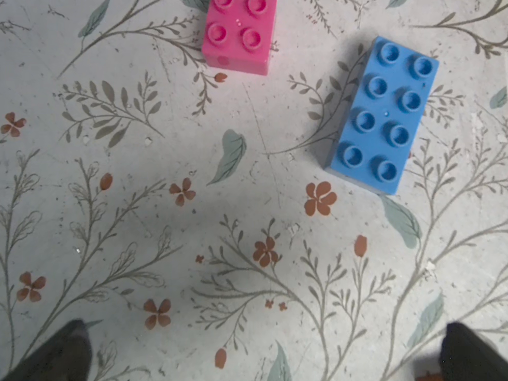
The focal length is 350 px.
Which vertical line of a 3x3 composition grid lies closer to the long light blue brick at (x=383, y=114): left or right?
Right.

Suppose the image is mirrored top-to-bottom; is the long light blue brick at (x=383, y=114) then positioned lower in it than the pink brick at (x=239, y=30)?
No.

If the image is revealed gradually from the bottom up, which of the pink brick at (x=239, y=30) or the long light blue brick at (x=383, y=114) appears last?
The pink brick.

